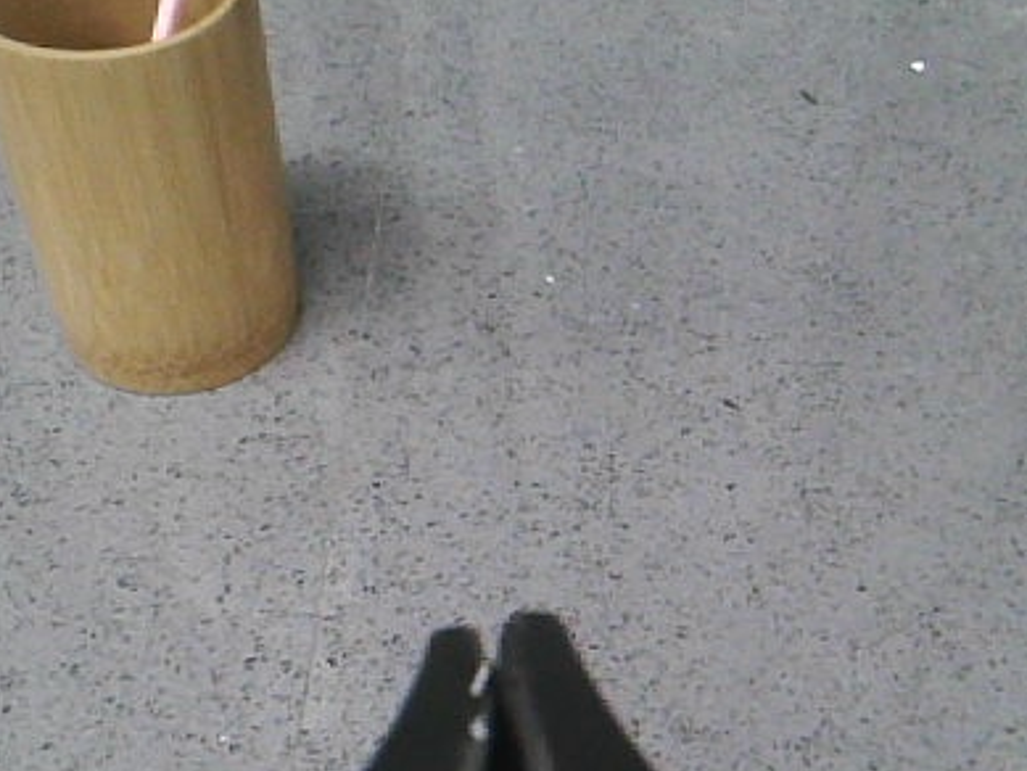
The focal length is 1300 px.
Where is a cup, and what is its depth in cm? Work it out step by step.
Pixel: (141, 146)
Edges: (15, 184), (270, 97)
Apparent span = √((270 − 15)² + (184 − 97)²) = 269 px
Physical span ≈ 7.3 cm
Distance from the camera = focal length × physical span ÷ apparent span = 1300 × 7.3 ÷ 269 = 35.3 cm
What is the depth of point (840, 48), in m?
0.552
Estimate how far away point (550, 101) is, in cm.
52.4
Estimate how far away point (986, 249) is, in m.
0.468
